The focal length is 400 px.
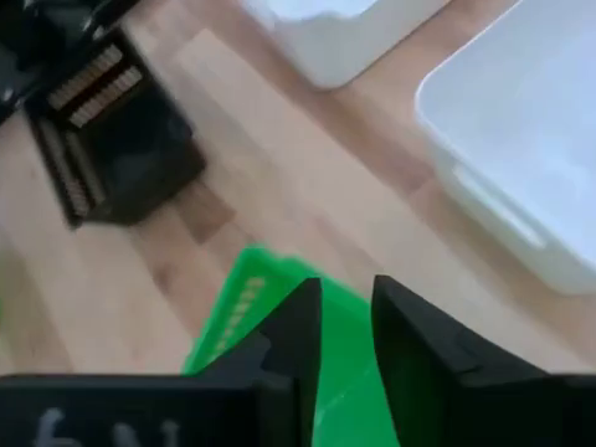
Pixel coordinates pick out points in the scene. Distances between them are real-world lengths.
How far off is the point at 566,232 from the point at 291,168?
0.191 metres

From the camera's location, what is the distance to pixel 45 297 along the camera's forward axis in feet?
1.128

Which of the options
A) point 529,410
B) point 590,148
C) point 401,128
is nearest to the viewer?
point 529,410

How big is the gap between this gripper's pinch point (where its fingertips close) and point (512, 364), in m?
0.051

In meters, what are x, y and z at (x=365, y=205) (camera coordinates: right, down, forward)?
(0.048, -0.013, 0.286)

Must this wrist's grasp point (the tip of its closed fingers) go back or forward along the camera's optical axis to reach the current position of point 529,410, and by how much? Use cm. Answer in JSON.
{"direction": "back", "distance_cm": 6.0}

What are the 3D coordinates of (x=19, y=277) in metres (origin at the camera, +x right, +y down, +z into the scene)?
(-0.250, 0.048, 0.361)

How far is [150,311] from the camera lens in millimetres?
308

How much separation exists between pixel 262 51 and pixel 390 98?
134mm

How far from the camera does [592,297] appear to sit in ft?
0.737

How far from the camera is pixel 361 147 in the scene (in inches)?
11.98

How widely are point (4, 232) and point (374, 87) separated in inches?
14.51

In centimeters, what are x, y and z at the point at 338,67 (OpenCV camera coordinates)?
(3.1, -11.9, 30.7)

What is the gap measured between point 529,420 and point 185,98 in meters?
0.383

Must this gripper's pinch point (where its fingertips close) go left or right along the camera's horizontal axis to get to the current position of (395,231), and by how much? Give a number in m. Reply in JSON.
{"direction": "right", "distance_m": 0.054}

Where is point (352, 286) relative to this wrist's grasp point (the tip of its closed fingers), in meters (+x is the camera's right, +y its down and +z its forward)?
(0.024, 0.023, 0.160)

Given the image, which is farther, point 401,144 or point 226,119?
point 226,119

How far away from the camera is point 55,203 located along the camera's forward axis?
1.250 ft

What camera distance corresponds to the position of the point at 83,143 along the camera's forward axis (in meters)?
0.382

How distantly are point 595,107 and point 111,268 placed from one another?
1.234 feet

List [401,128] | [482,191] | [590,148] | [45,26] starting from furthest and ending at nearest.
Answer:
[45,26] > [401,128] > [590,148] > [482,191]

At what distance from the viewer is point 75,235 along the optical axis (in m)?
0.359

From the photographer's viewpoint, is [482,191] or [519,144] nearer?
[482,191]

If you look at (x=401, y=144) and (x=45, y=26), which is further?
(x=45, y=26)

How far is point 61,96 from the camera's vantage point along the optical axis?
371mm

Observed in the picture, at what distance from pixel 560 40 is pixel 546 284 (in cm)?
15.9

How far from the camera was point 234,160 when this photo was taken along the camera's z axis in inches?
13.21
